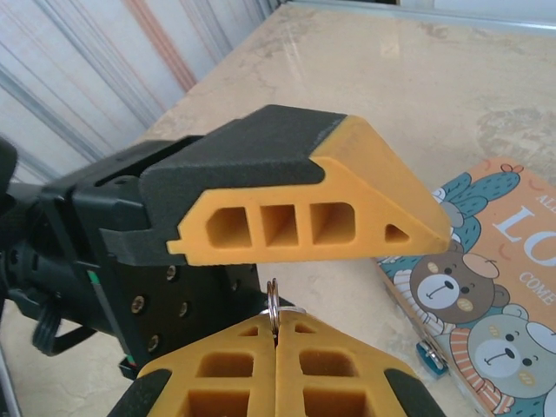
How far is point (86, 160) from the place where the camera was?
1.952 feet

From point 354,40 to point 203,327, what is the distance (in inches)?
20.31

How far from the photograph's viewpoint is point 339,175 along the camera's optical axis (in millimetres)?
65

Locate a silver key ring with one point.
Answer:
[274,300]

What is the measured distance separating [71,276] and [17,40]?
52.2 centimetres

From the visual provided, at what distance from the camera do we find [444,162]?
35.3cm

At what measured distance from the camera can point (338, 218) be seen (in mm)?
80

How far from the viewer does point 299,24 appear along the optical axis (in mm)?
600

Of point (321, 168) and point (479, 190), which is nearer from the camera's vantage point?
point (321, 168)

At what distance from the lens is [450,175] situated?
1.125 feet

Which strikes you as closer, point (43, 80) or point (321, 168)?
point (321, 168)

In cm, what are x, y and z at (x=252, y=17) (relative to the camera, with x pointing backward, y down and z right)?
(-69.7, -39.2, -5.6)

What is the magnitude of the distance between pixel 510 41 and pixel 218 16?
1.628 ft

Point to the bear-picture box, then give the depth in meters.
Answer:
[486,296], 0.209 meters

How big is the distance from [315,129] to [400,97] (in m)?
0.391

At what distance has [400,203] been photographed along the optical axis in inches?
2.74

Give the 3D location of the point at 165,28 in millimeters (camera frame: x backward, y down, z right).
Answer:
(-594, -316, -201)

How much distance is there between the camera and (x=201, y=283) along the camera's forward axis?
12.3cm

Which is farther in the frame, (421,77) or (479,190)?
(421,77)

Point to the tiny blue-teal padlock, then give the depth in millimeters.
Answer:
(432, 358), 234 millimeters
